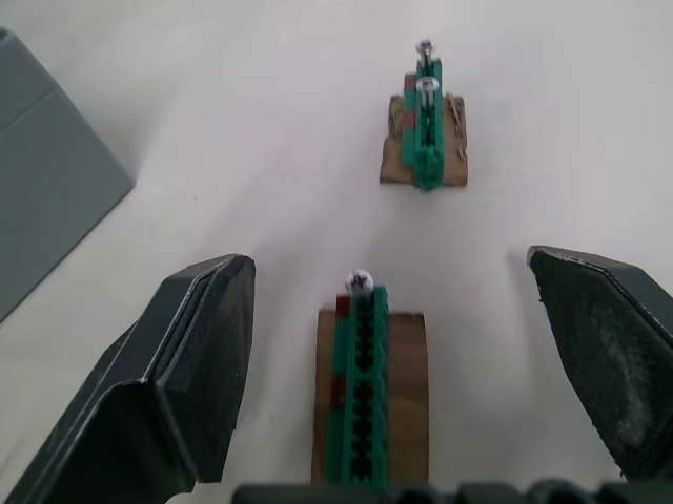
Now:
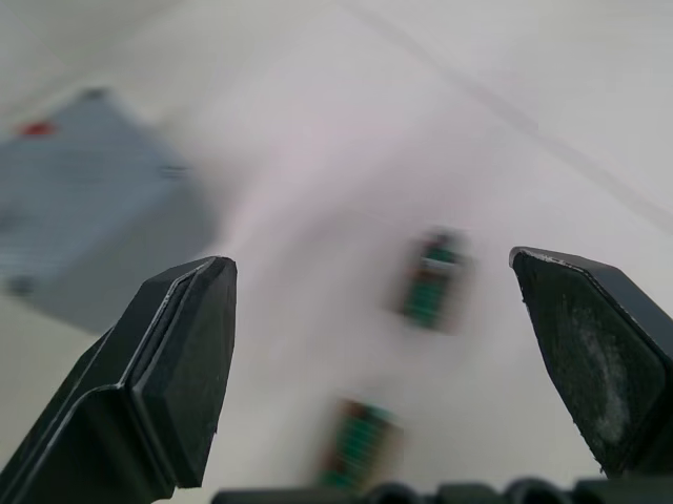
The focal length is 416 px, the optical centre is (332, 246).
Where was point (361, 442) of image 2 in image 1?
[386, 356]
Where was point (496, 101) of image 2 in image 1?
out of view
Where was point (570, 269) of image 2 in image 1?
on the gripper
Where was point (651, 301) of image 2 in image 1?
on the gripper
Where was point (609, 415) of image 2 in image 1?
on the gripper
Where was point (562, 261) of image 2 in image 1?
on the gripper
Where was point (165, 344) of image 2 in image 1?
on the gripper
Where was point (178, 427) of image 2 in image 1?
on the gripper
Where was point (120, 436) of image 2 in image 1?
on the gripper
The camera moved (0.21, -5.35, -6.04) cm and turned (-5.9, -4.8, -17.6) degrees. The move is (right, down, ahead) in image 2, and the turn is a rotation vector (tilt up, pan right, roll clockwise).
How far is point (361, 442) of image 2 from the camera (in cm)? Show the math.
In image 1: (386, 356)
Lens distortion: small
With the camera's turn undone = (386, 356) rotated by (5.9, 4.8, 17.6) degrees = (391, 329)
Parallax in y = 329 - 442 = -113 px
Pixels from centre = 329 - 246 = 83 px
Depth = (focal length × move down - pixels from centre × move ahead) / parallax = (416 × (-5.35) - 83 × (-6.04)) / (-113) = (-2225.6 - (-501.32)) / (-113) = -1724.28 / (-113) = 15.3 cm
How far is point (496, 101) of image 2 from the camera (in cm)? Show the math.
In image 1: out of view, so can't triangulate
Depth ≈ 23.2 cm
